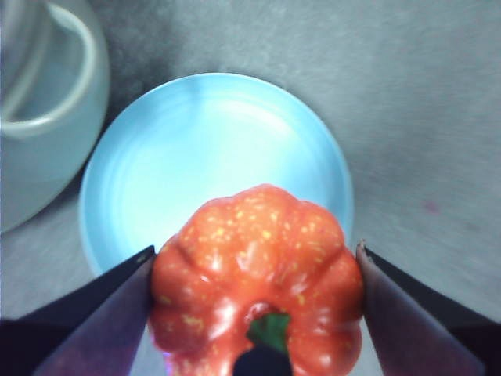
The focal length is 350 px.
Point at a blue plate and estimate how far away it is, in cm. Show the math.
Position in the image: (204, 137)
Endpoints: (83, 182), (338, 149)
Span in pixels = sqrt((338 - 83)**2 + (182 - 149)**2) = 257 px
True span ~ 19.6 cm
Distance = focal length * true span / span in pixels = 350 * 19.6 / 257 = 26.7 cm
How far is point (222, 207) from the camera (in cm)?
12.4
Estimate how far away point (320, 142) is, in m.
0.281
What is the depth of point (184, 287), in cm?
11.2
